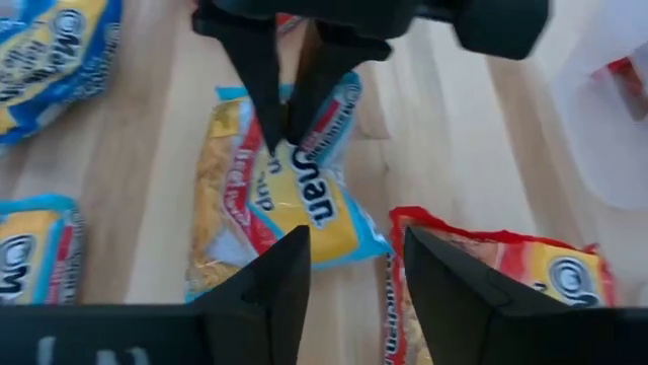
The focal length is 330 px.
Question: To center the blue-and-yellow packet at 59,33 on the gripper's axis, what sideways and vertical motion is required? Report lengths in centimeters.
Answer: Move the gripper 19.3 cm left and 7.5 cm up.

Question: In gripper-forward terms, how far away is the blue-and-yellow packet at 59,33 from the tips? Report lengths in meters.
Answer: It's 0.145 m.

